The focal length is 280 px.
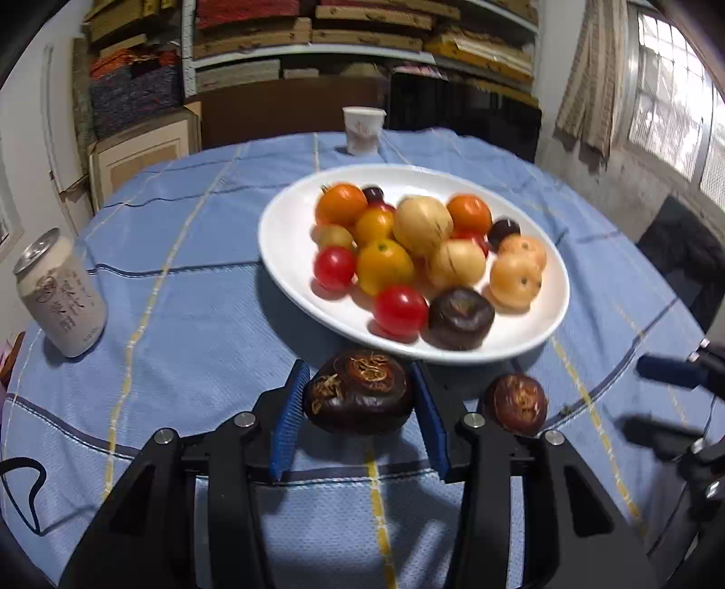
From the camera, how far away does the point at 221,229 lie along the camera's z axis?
25.5 cm

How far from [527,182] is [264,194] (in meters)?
0.436

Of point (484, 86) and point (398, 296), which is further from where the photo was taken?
point (484, 86)

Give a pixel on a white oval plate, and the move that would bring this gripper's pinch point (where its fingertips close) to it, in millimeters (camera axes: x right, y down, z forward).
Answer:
[279,236], offset (-59, -81, 69)

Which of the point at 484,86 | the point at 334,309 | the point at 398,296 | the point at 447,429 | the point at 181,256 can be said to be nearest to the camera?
the point at 447,429

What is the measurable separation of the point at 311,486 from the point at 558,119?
6.136 ft

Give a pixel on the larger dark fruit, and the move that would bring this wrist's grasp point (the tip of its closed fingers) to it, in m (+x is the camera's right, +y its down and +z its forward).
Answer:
[358, 397], offset (0.000, 0.002, -0.032)

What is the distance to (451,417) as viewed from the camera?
0.274 ft

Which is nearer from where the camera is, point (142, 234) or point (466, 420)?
point (466, 420)

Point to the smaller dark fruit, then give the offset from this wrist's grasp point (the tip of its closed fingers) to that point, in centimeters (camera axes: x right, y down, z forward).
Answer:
[517, 403], offset (8.3, 2.0, -0.9)

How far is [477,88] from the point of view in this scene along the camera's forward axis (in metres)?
1.015

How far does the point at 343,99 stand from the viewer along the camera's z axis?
103.8 cm

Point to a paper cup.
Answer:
(363,129)

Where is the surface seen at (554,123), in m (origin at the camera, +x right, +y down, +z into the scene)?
(1.169, -1.048, 1.098)

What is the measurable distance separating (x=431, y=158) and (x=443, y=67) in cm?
115.6

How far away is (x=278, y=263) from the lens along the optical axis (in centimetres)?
16.9

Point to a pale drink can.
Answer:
(61,295)

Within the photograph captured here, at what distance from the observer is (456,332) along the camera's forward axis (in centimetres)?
14.5

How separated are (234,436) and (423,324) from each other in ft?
0.375

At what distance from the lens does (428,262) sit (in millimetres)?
178

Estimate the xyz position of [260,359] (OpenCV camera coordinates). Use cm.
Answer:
(-5.9, 3.6, 15.7)

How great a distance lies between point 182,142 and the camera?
0.899 m
